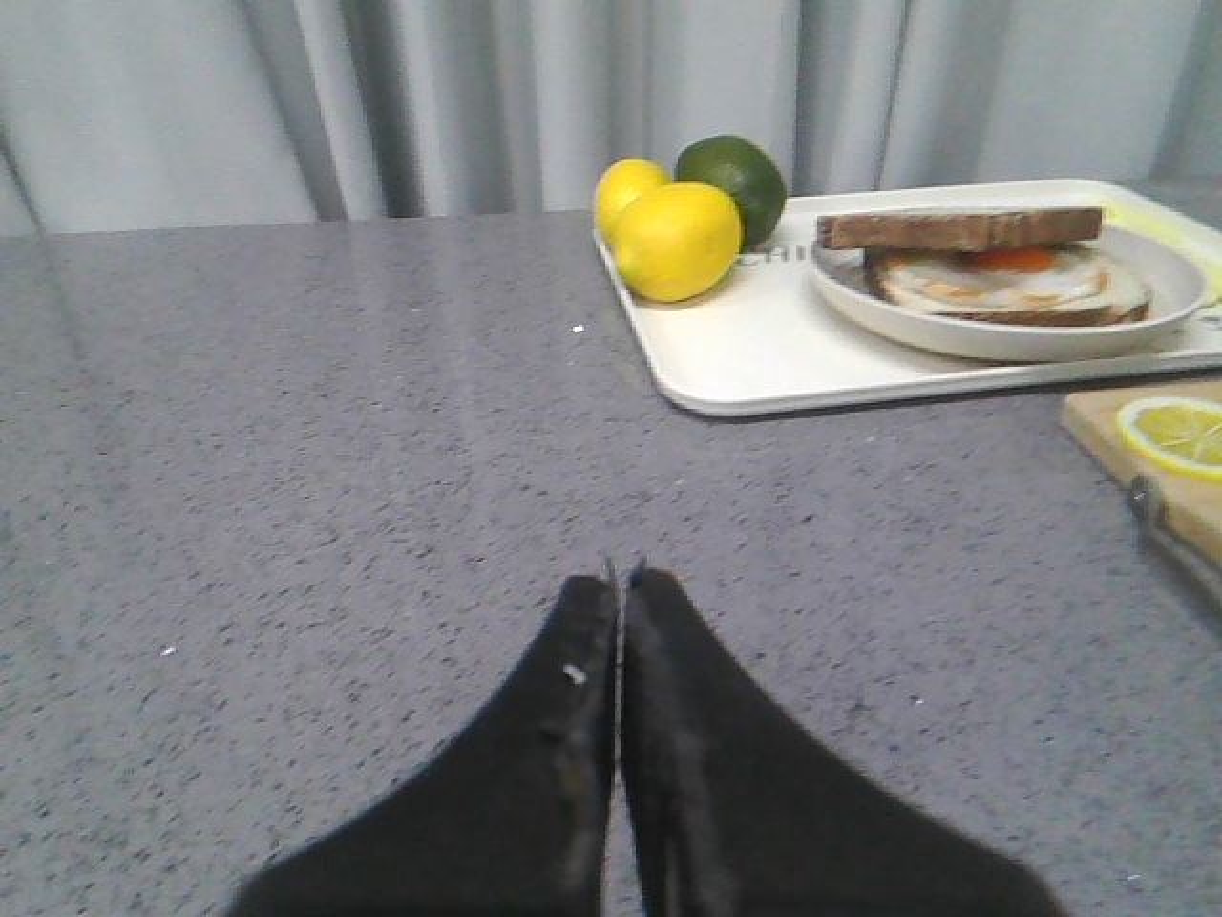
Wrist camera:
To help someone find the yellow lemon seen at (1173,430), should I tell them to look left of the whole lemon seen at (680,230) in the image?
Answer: No.
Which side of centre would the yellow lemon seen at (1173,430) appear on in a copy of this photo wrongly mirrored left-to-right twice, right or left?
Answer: Right.
